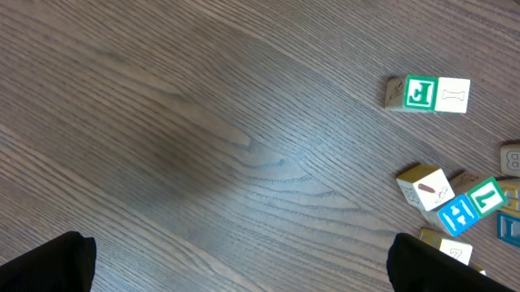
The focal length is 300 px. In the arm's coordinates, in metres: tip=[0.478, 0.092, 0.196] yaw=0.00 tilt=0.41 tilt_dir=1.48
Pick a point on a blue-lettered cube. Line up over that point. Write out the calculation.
Blue-lettered cube: at (505, 231)
Where the gripper would land: (221, 170)
Error right in the image ≈ 0.282 m
Error up in the image ≈ -0.057 m
Image right, in the arm's axes = (cos(yaw), sin(yaw)) = (cos(0.00), sin(0.00)) = (1.000, 0.000)
Image up, in the arm's axes = (-sin(yaw), cos(yaw)) = (0.000, 1.000)
Move = error right × image right + error up × image up = 0.282 × (1.000, 0.000) + (-0.057) × (0.000, 1.000) = (0.282, -0.057) m
Goal = tip + move = (0.478, 0.092) + (0.282, -0.057) = (0.760, 0.035) m
Length of the move = √(0.282² + (-0.057)²) = 0.288 m
Already lined up (within 0.02 m)? 0.288 ≥ 0.02, so no
